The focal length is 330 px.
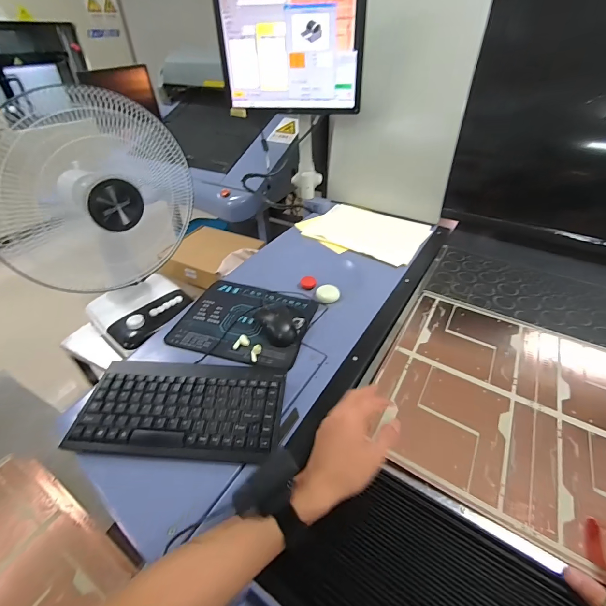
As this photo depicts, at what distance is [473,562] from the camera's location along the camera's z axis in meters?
0.381

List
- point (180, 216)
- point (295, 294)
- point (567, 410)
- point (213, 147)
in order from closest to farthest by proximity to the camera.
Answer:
point (567, 410)
point (295, 294)
point (180, 216)
point (213, 147)

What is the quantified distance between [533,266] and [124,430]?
1025 millimetres

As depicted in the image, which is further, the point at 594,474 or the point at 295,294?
the point at 295,294

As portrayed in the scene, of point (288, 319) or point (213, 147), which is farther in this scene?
point (213, 147)

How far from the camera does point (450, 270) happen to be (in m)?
0.799

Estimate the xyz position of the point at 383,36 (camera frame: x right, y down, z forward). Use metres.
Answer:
(0.213, -0.710, 0.827)

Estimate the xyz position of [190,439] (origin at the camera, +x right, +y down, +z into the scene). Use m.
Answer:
(-0.155, 0.185, 0.470)

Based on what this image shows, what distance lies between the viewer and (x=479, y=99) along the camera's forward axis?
1.424 metres

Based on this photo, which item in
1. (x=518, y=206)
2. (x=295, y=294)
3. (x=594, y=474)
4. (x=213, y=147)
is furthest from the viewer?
(x=213, y=147)

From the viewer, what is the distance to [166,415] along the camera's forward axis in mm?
495

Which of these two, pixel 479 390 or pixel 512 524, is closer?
pixel 512 524

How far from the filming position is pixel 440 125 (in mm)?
847

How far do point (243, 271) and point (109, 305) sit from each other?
54.8 centimetres

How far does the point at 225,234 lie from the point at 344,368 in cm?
90.0

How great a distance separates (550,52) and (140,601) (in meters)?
1.834

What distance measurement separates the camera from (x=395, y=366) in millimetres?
572

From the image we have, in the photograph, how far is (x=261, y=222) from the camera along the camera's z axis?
6.317ft

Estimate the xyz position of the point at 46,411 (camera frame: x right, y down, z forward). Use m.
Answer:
(-0.645, 0.270, 0.860)

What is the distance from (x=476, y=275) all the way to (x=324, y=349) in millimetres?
437

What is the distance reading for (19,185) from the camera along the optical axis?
70.1 cm

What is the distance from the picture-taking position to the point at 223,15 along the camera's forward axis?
2.520ft

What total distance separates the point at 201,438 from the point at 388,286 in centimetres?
50.1
